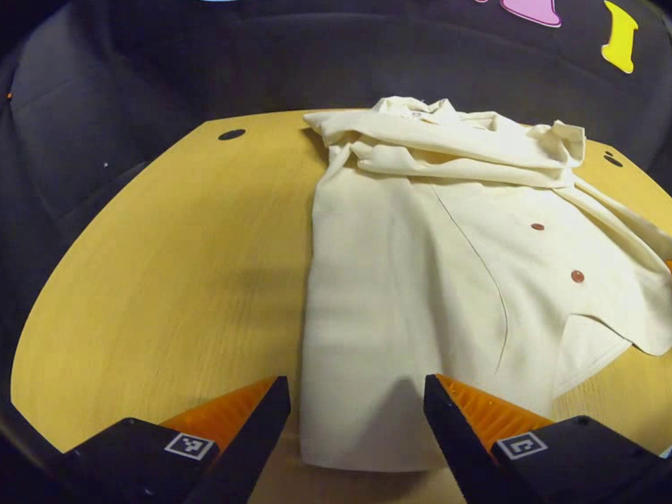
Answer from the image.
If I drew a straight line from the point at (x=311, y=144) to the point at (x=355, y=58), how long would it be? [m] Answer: 0.253 metres.
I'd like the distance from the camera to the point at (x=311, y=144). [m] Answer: 0.396 metres.
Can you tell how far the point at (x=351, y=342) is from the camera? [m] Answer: 0.163 metres.
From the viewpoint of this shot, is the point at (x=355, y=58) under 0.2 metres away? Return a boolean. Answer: False
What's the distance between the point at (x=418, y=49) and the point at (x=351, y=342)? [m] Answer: 0.569 metres.
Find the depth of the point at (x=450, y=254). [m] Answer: 0.205 metres.
